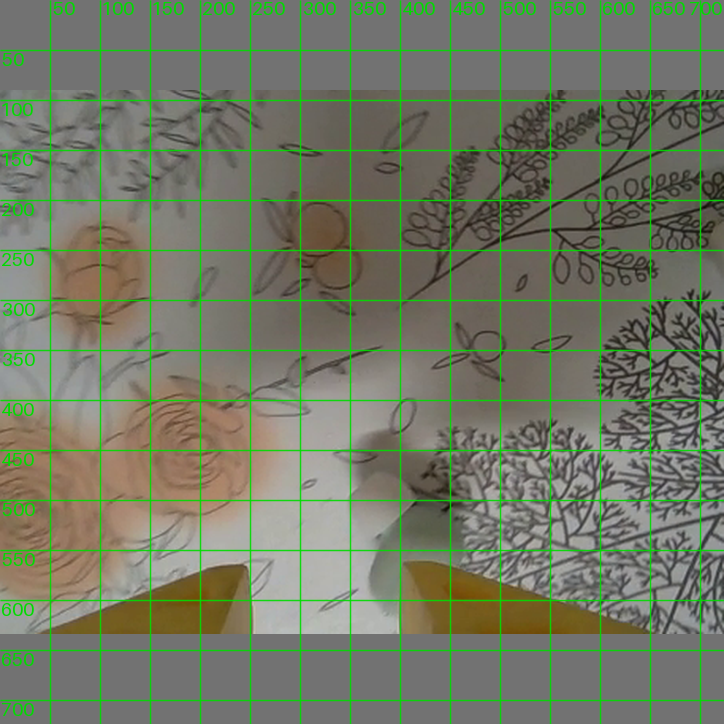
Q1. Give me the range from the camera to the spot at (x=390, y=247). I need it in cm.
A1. 11.0 centimeters

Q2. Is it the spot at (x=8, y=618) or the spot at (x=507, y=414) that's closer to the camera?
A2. the spot at (x=507, y=414)

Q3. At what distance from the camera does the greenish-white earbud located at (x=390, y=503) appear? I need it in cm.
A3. 12.0 centimeters

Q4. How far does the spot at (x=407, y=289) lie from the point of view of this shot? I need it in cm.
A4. 11.2 centimeters

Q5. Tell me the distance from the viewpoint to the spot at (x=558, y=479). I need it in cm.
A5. 11.7 centimeters

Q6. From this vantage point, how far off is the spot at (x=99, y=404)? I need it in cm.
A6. 12.4 centimeters

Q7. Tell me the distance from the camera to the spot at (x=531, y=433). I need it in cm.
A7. 11.5 centimeters

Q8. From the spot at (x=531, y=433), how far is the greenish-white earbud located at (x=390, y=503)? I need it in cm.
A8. 2.9 centimeters

